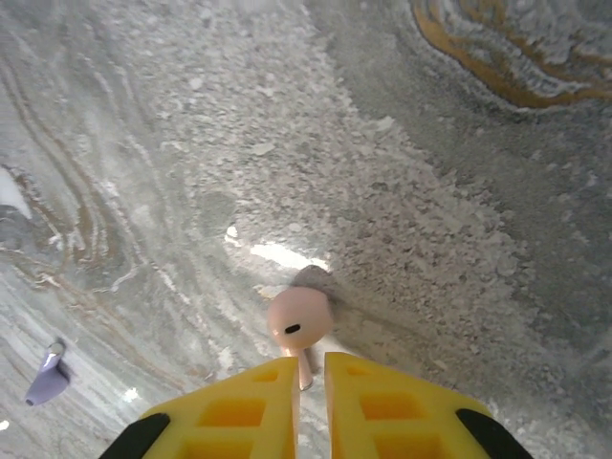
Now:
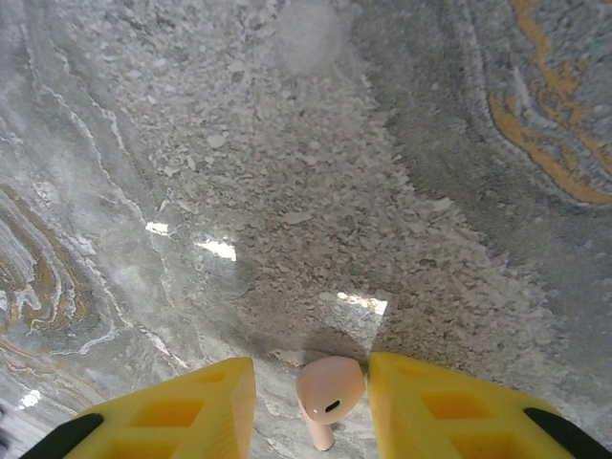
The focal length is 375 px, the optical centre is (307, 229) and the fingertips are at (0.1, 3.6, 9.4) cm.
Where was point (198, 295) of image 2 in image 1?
[193, 230]
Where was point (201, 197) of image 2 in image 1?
[189, 136]
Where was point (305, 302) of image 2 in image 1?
[277, 234]
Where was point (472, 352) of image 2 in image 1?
[436, 285]
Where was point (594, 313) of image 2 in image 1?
[556, 236]
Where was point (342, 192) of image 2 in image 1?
[297, 120]
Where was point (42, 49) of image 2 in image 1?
[75, 22]
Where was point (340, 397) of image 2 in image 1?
[303, 323]
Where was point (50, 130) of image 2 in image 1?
[83, 89]
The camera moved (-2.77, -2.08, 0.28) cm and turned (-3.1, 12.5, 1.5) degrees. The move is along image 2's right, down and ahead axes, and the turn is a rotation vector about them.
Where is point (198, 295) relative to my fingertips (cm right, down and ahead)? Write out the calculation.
Match in image 1: (193, 230)
Lens distortion: small
With the camera's turn undone = (193, 230) rotated by (3.1, -12.5, -1.5) degrees = (95, 213)
Parallax in x = 95 - 198 = -103 px
Pixels from centre = 95 - 307 = -212 px
Depth = (focal length · move right - pixels from centre · move ahead) / parallax = (375 · (-2.77) - (-212) · 0.28) / (-103) = (-1038.75 - (-59.36)) / (-103) = -979.39 / (-103) = 9.5 cm
Right of the camera = (x - centre x) · depth / focal length = (198 - 307) · 9.5 / 375 = -2.8 cm
Down from the camera = (y - centre y) · depth / focal length = (295 - 229) · 9.5 / 375 = 1.7 cm
Offset = (right, down, depth) - fingertips = (-2.8, 1.7, 9.5) - (0.1, 3.6, 9.4) = (-2.9, -1.9, 0.1) cm
Between the fingers? maybe
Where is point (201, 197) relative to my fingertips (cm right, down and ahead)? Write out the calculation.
Match in image 1: (189, 136)
Lens distortion: small
With the camera's turn undone = (189, 136) rotated by (3.1, -12.5, -1.5) degrees = (85, 108)
Parallax in x = 85 - 201 = -116 px
Pixels from centre = 85 - 307 = -222 px
Depth = (focal length · move right - pixels from centre · move ahead) / parallax = (375 · (-2.77) - (-222) · 0.28) / (-116) = (-1038.75 - (-62.16)) / (-116) = -976.59 / (-116) = 8.4 cm
Right of the camera = (x - centre x) · depth / focal length = (201 - 307) · 8.4 / 375 = -2.4 cm
Down from the camera = (y - centre y) · depth / focal length = (197 - 229) · 8.4 / 375 = -0.7 cm
Offset = (right, down, depth) - fingertips = (-2.4, -0.7, 8.4) - (0.1, 3.6, 9.4) = (-2.5, -4.3, -1.0) cm
Between the fingers? no
